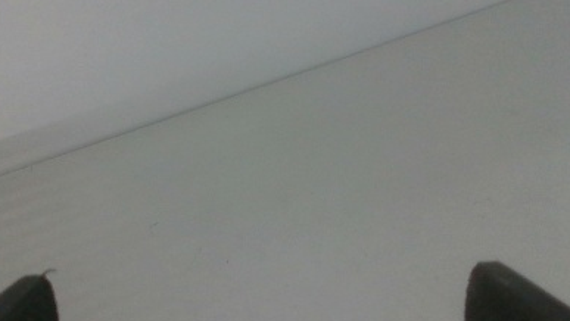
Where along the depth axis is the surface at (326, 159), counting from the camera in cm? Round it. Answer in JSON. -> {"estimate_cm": 60}
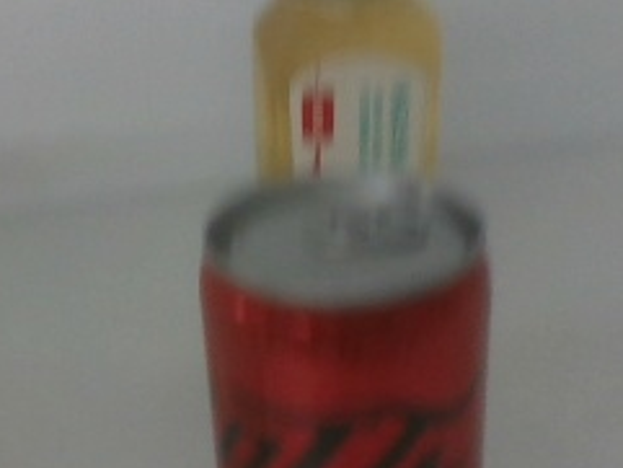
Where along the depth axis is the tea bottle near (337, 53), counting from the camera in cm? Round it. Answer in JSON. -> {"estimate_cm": 37}
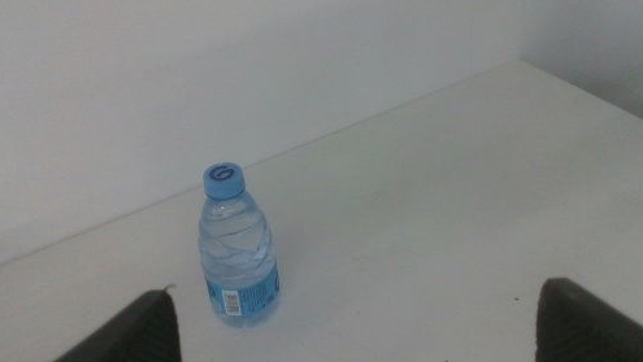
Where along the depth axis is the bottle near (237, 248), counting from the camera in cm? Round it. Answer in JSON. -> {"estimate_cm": 49}
